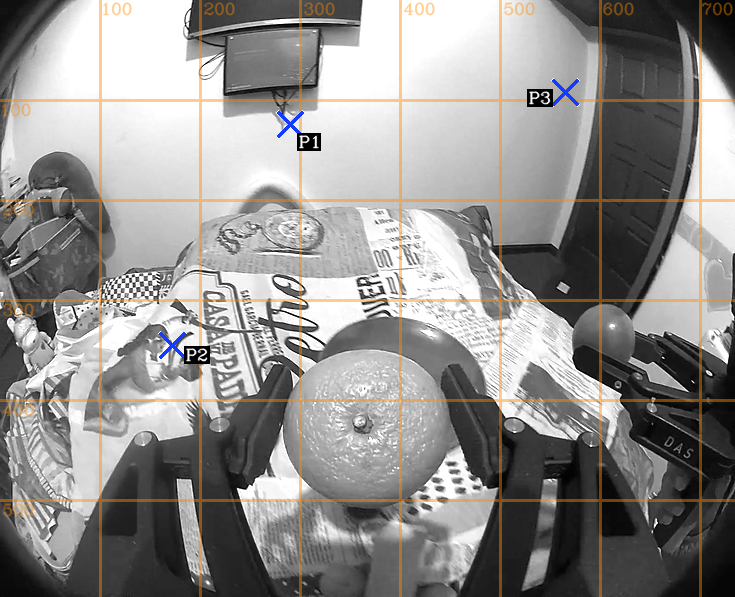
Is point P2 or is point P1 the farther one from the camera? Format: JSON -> {"answer": "point P1"}
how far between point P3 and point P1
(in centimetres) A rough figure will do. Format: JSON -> {"answer_cm": 177}
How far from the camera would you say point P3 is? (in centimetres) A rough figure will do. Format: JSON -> {"answer_cm": 115}
